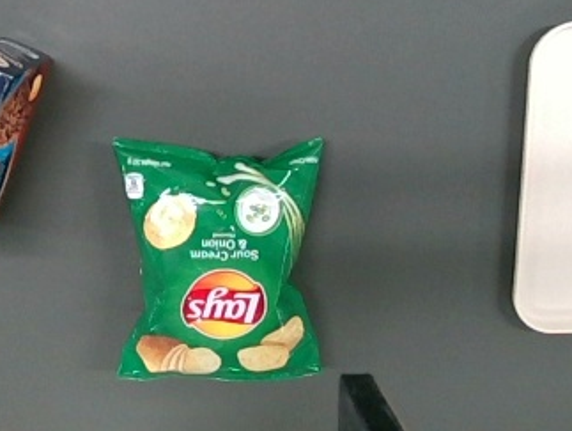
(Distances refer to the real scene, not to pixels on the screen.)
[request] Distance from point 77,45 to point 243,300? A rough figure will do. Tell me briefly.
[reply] approx 234 mm
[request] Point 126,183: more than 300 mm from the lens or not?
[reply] yes
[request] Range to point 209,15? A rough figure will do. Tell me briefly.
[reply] Somewhere near 517 mm.
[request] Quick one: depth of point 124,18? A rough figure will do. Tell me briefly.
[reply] Close to 508 mm.
